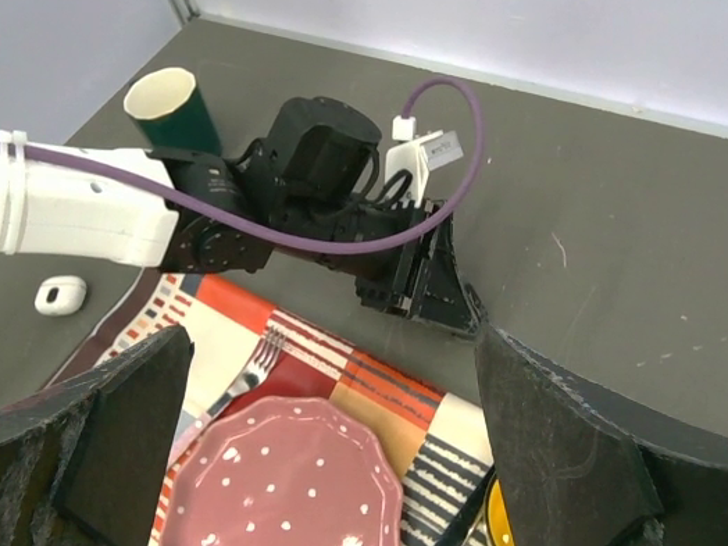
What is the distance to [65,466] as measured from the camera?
0.264 feet

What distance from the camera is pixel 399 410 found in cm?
47.2

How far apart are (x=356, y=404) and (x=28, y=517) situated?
0.422 meters

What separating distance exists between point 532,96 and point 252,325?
1.412ft

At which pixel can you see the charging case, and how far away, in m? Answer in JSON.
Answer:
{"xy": [61, 295], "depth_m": 0.581}

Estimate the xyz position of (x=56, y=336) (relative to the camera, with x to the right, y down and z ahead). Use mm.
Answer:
(-335, 70, 579)

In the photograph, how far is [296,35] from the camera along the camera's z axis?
81.7cm

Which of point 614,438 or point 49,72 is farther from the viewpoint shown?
point 49,72

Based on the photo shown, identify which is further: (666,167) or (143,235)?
(666,167)

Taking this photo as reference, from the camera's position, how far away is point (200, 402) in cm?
51.1

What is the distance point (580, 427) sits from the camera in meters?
0.087

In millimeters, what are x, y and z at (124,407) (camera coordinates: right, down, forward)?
(-45, 26, 102)

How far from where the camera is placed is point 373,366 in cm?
49.1

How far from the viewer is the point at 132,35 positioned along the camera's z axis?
0.844 meters

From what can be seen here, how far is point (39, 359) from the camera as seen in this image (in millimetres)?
567

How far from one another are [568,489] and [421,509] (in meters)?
0.373

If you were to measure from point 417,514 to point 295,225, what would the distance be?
247 mm
